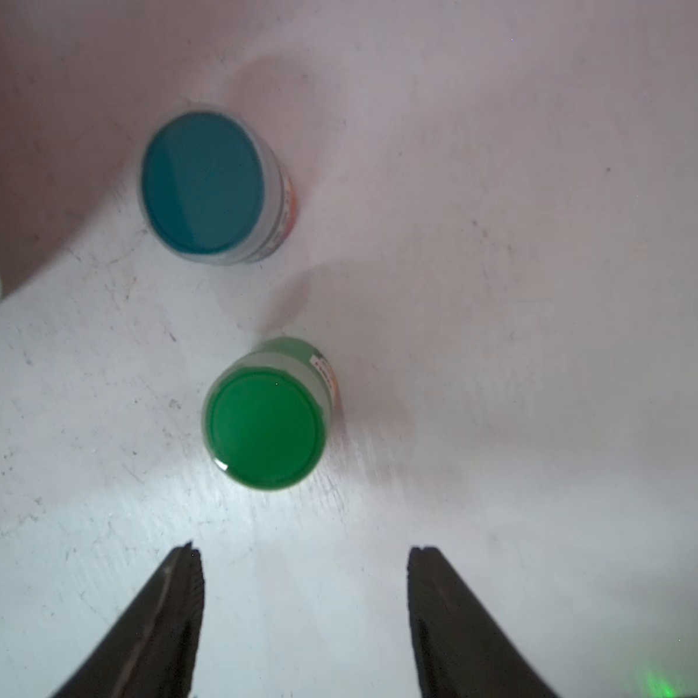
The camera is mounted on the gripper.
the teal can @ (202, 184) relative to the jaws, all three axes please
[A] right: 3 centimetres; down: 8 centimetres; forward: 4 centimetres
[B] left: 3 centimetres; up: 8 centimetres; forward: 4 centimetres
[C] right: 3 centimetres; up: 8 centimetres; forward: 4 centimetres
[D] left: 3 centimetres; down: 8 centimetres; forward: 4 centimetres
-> B
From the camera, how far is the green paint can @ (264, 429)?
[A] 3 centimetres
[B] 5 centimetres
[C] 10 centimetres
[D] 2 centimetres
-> C
